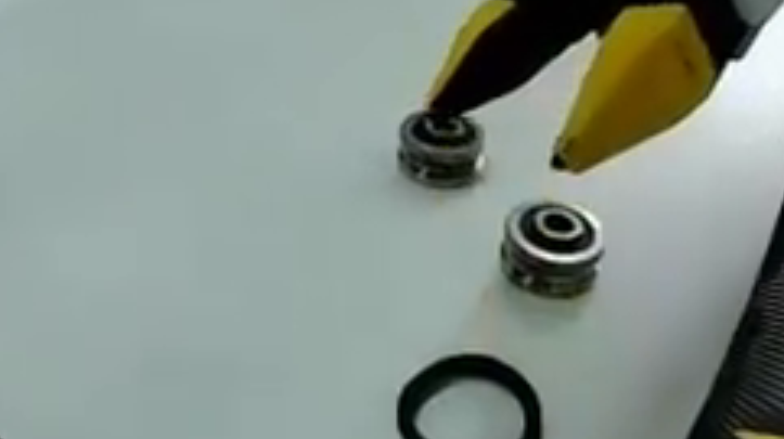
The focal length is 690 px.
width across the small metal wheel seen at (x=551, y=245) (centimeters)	4.0
